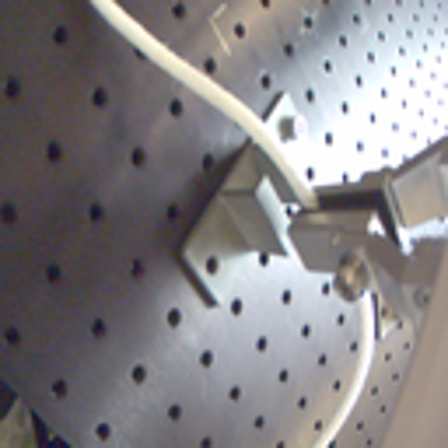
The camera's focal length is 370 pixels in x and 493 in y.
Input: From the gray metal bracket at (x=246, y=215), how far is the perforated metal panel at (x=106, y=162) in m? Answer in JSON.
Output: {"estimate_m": 0.062}
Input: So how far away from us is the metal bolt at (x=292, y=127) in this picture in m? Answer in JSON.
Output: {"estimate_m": 0.189}
